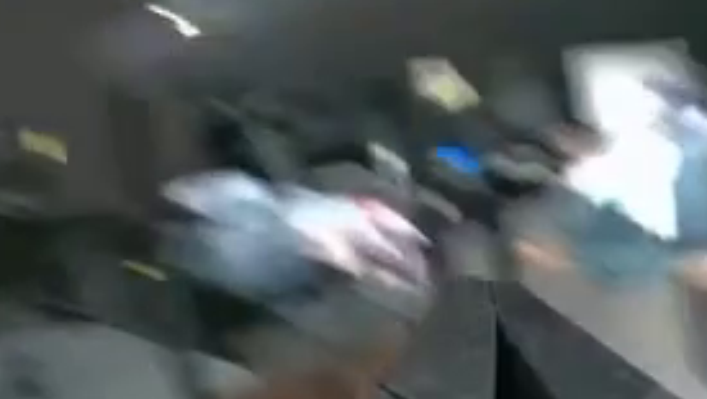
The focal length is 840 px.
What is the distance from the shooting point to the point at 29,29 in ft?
10.770

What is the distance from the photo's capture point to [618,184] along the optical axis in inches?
76.14

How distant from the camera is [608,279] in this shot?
1.929 metres

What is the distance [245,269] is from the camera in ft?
8.045

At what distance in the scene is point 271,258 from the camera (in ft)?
8.039

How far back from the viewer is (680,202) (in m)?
1.831

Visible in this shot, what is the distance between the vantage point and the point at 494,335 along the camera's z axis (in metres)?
0.087

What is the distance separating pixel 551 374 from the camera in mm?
76

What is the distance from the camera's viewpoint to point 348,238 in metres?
2.506
